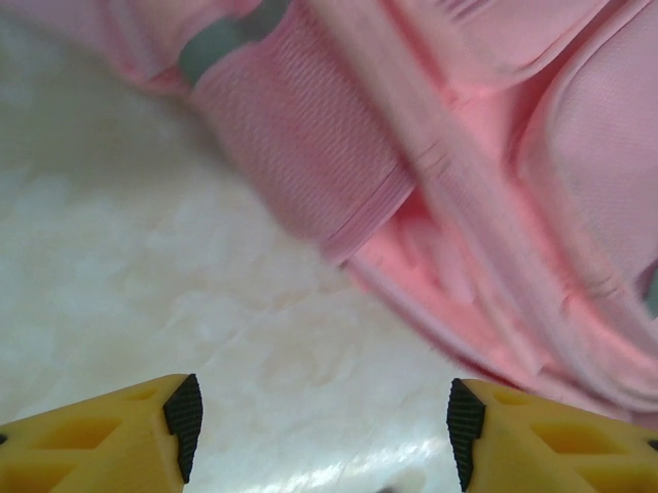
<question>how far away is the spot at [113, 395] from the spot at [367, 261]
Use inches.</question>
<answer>4.0</answer>
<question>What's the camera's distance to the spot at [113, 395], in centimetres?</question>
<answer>7.9</answer>
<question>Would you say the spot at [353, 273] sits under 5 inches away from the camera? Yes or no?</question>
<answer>no</answer>
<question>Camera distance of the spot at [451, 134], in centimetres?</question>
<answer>13.4</answer>
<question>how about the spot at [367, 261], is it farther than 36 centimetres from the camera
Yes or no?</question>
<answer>no</answer>
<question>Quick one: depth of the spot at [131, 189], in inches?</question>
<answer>6.7</answer>
